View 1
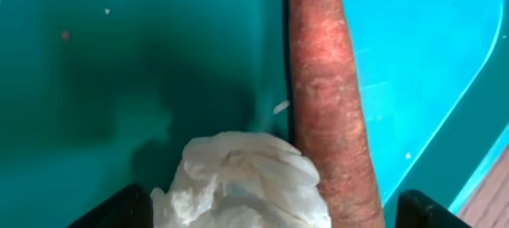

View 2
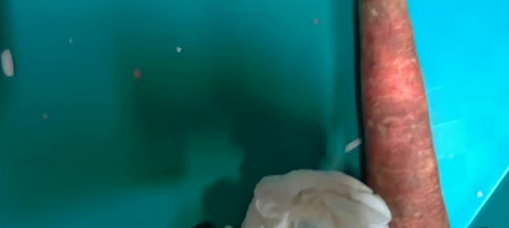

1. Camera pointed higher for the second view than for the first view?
yes
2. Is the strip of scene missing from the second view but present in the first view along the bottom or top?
bottom
